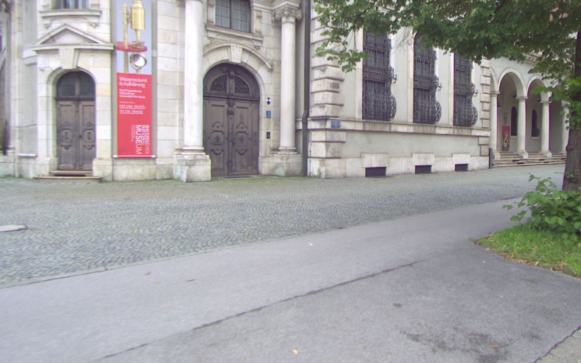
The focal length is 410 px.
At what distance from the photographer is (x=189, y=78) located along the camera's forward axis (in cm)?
1290

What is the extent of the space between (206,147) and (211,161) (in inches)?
20.5

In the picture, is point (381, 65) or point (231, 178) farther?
point (381, 65)

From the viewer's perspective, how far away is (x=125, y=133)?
13120 millimetres

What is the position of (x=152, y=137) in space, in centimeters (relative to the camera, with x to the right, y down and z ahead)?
(-437, -138, 1346)

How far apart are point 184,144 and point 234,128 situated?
228 centimetres

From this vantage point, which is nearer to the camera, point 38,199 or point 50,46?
point 38,199

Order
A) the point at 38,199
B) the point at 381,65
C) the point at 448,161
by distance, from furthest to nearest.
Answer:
the point at 448,161
the point at 381,65
the point at 38,199

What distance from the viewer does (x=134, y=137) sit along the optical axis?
43.4 ft

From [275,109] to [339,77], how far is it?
2.80 m

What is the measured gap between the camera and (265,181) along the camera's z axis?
13617mm

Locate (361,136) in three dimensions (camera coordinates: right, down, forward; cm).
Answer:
(270, -164, 1537)

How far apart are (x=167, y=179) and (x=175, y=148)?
1076mm

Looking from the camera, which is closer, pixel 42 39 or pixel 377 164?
pixel 42 39

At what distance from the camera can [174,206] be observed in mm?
8985

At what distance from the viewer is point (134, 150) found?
13.3 m

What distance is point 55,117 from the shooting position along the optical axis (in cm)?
1348

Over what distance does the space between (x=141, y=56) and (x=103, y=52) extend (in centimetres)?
106

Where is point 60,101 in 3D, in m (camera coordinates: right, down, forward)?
(-7.16, -2.44, 13.37)

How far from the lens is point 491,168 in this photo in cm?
2053

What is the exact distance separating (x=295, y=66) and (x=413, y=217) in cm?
949

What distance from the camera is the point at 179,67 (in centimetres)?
1350

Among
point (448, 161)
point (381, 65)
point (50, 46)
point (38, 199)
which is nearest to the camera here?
point (38, 199)
